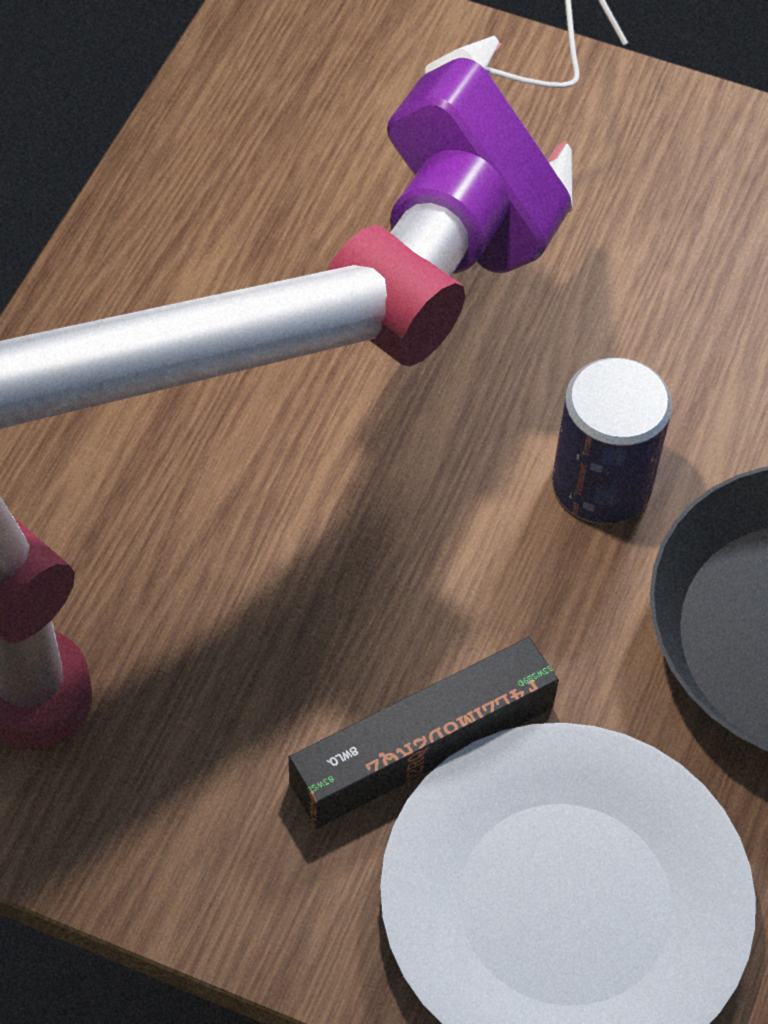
Q1. Which is nearest the camera out of the can at [611, 440] and the spot at [478, 271]? Tell me briefly.
A1. The can at [611, 440].

Q2. What is the distance between the camera and the box at [421, 731]? No need to be exact. Answer in a sentence.
A2. It's about 1.4 m away.

Q3. Distance of the can at [611, 440] relative to the plate at [567, 884]? No need to be exact. Tell me briefly.
A3. approx 0.3 m

Q4. Compare the spot at [691, 647] with the spot at [131, 98]: which one is closer to the camera? Answer in a sentence.
A4. The closer one is the spot at [691, 647].

Q5. Give me the range from the camera to the spot at [537, 855]. No need to be exact. Tell me briefly.
A5. About 1.4 m from the camera.

Q6. Estimate the camera's range to the plate at [567, 884]. No need to be exact. Tell me briefly.
A6. Approximately 1.4 m.

